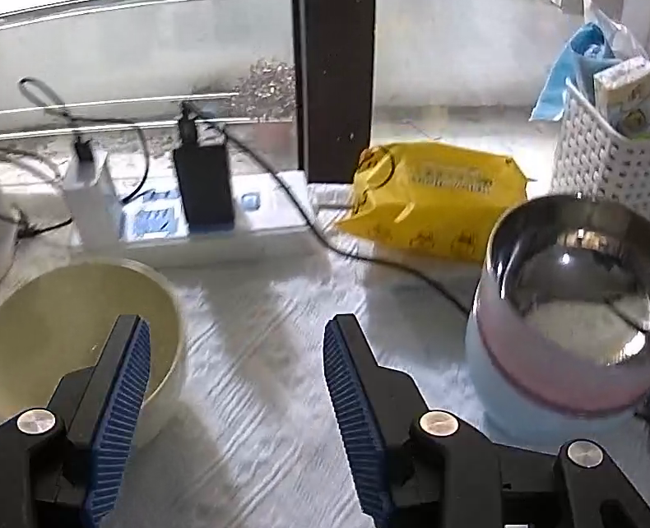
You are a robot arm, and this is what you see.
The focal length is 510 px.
- How far is the spot at pixel (318, 31) from where the picture was taken?
- approximately 41.9 centimeters
- How far is the spot at pixel (561, 178) from where the picture was taken?
- approximately 38.1 centimeters
- Can you tell how far the spot at pixel (474, 194) is from the camera?
- approximately 33.2 centimeters
